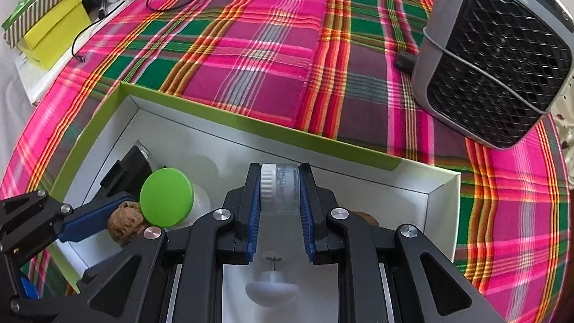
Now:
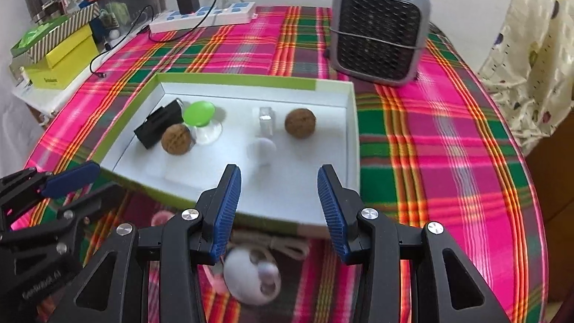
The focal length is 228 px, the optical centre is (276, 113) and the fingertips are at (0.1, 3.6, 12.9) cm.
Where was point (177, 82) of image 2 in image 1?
[151, 101]
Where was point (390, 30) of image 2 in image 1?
[523, 75]
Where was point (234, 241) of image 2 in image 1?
out of view
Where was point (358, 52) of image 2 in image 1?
[468, 95]
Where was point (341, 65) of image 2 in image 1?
[430, 103]
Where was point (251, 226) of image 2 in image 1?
out of view
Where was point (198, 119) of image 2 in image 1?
[164, 214]
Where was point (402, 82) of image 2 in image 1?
[504, 150]
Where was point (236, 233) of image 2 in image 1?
out of view
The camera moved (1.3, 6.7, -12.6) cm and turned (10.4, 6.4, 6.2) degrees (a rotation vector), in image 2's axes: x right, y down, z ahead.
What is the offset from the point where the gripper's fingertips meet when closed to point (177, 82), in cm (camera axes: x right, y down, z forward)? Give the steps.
Match in image 1: (151, 101)
Lens distortion: noticeable, but triangulation still works here
With the camera's turn undone = (151, 101) rotated by (-10.4, -6.4, -6.2) degrees = (115, 159)
Shift in y = 159 − 82 = 77 px
Pixels from centre = 159 − 113 = 46 px
Depth = (focal length × move down − pixels from centre × move ahead) / shift = (228 × 6.7 − 46 × (-12.6)) / 77 = (1527.6 − (-579.6)) / 77 = 2107.2 / 77 = 27.4 cm
Right of the camera ≈ -12.9 cm
Down from the camera ≈ -4.0 cm
From the fingertips = (right, down, depth) − fingertips = (-12.9, -4.0, 27.4) − (0.1, 3.6, 12.9) = (-13.0, -7.6, 14.5) cm
Between the fingers? no
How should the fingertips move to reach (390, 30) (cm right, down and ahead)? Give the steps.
Match in image 1: (523, 75)
Lens distortion: too large to triangulate
Estimated depth ≈ 21.5 cm
Right of the camera ≈ 12.4 cm
Down from the camera ≈ -9.1 cm
From the fingertips = (right, down, depth) − fingertips = (12.4, -9.1, 21.5) − (0.1, 3.6, 12.9) = (12.3, -12.7, 8.6) cm
Between the fingers? no
